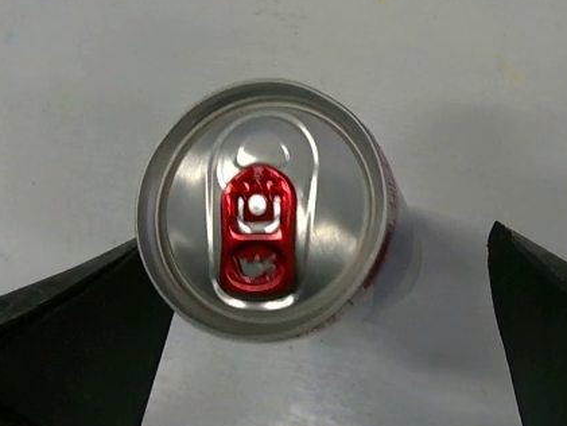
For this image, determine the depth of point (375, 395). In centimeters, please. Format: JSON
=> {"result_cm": 22.1}
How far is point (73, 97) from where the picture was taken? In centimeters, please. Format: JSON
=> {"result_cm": 28.9}
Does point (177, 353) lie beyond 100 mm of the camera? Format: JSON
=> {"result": true}
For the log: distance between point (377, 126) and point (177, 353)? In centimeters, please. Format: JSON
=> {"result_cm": 13.7}
